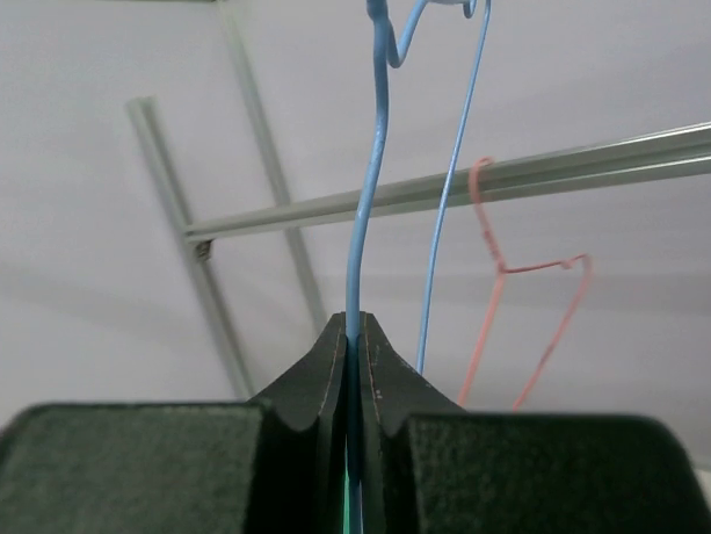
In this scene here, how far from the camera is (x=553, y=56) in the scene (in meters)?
0.617

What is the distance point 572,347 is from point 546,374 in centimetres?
7.6

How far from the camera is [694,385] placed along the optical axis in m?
0.632

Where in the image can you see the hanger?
[355, 280]

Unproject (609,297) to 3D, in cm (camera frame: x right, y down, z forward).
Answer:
(37.8, 4.6, 66.8)

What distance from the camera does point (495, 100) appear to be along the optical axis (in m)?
0.691

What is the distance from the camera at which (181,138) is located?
2.979 feet

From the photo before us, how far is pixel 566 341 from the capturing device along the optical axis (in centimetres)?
73.9

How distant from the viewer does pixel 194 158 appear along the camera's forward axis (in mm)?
925

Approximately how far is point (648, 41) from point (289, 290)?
83.1 cm

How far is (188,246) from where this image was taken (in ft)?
2.679

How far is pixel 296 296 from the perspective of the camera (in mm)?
1118

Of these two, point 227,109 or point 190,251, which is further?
point 227,109

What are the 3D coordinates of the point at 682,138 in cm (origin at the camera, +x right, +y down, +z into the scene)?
(21.4, -8.4, 29.4)

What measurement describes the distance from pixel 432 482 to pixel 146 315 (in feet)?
2.991

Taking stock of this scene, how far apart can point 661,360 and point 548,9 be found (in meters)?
0.517

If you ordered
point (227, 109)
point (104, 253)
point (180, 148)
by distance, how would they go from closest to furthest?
point (104, 253), point (180, 148), point (227, 109)

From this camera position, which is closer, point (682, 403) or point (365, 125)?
point (682, 403)
